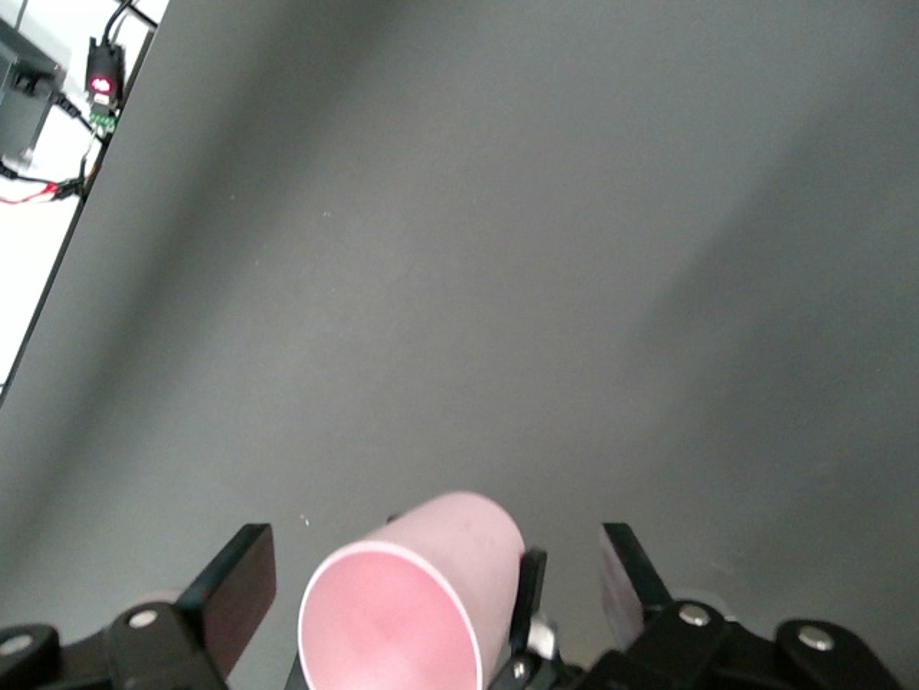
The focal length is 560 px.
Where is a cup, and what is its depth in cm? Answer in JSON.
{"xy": [407, 610], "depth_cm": 22.7}
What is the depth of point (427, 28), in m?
0.526
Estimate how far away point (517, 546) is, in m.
0.232
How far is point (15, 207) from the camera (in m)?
0.651
